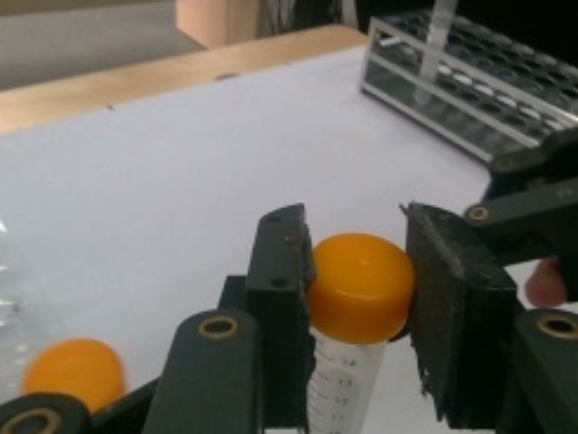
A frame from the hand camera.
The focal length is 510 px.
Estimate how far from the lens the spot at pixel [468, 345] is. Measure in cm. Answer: 7.4 centimetres
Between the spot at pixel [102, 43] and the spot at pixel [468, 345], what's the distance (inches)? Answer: 92.2 inches
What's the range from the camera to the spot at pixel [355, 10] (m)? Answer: 1.550 metres
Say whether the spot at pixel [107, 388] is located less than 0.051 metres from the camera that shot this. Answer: No
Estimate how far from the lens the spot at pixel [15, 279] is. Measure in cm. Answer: 28.3 centimetres
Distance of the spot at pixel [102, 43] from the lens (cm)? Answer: 215.4 centimetres
